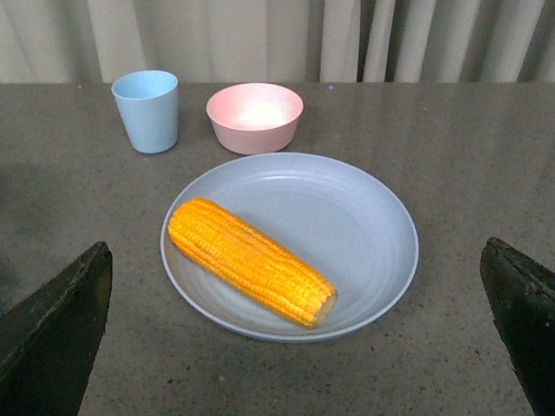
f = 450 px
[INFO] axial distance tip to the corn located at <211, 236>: 21.4 centimetres
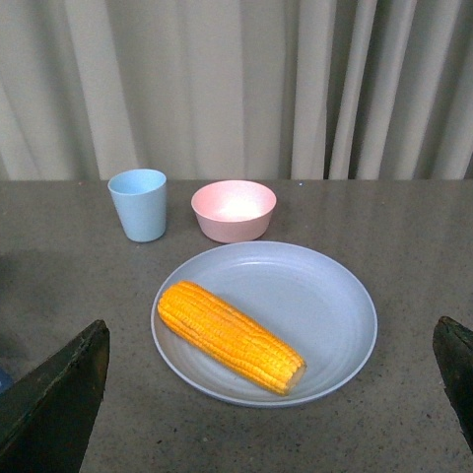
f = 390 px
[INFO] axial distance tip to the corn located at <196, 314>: 21.4 centimetres
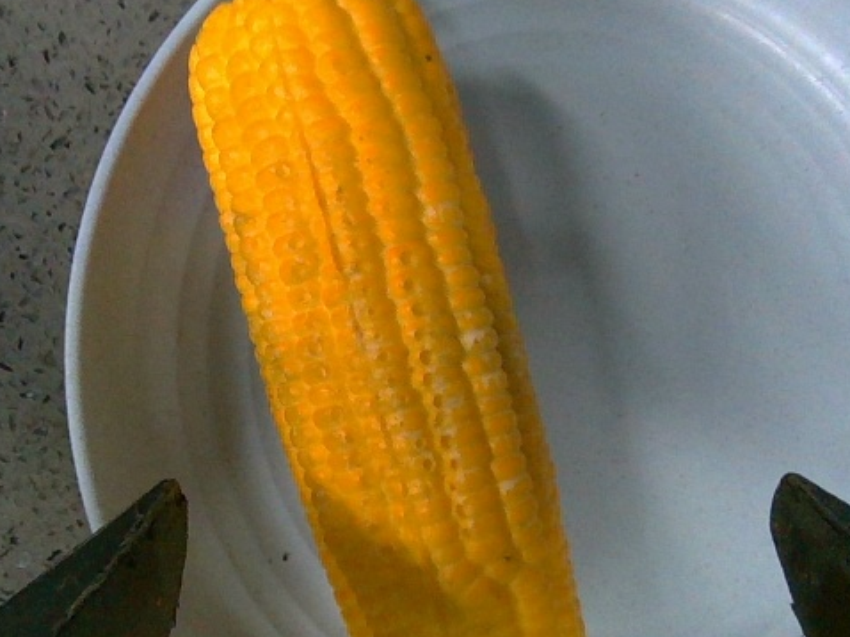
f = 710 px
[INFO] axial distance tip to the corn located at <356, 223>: 3.7 centimetres
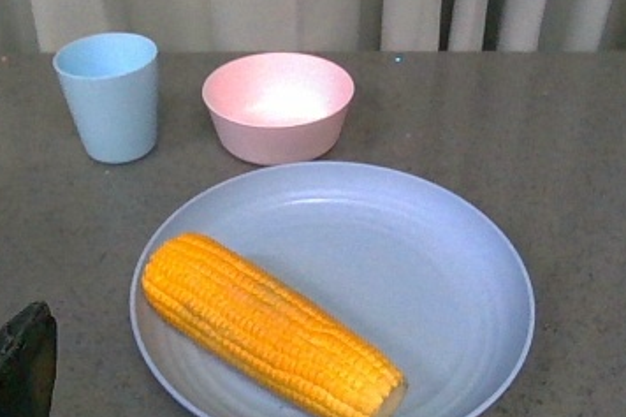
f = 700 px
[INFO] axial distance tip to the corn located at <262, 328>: 19.1 centimetres
